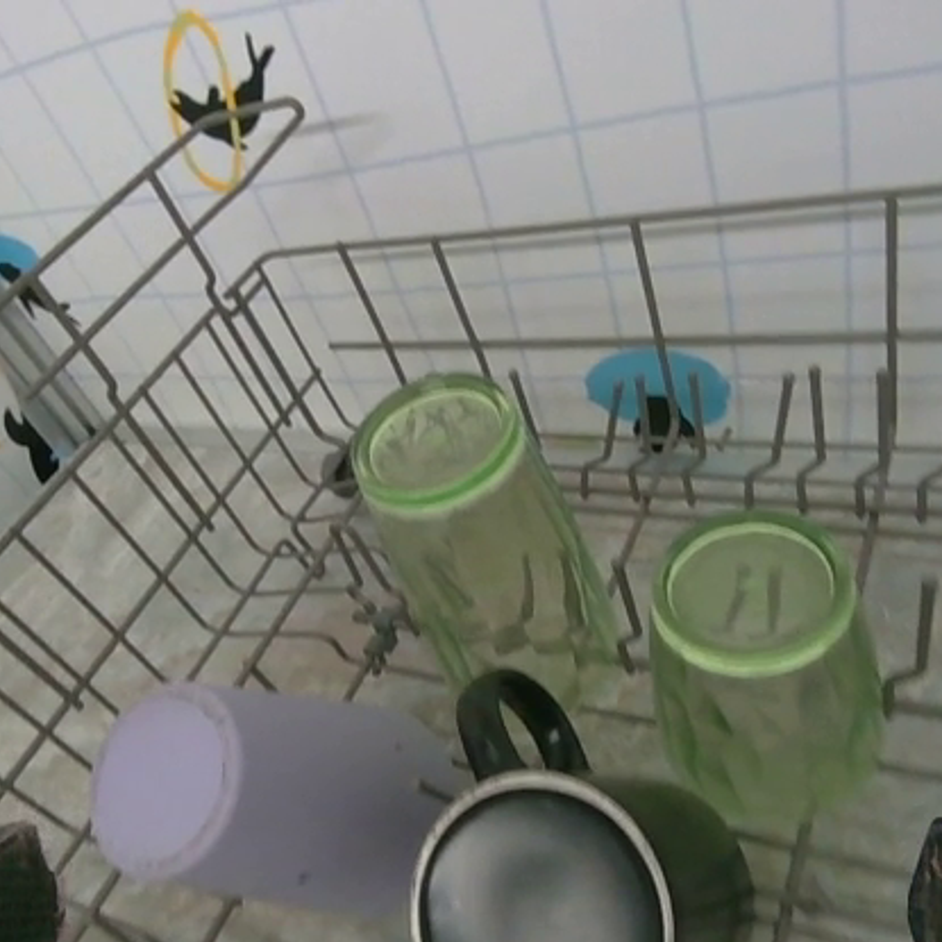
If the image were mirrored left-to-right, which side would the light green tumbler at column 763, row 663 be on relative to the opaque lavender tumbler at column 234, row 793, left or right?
Left.
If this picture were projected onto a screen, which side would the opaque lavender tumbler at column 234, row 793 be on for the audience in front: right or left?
Left.
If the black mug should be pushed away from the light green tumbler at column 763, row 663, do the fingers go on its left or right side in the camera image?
Right.
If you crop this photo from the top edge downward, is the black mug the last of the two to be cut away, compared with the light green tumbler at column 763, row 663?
Yes.
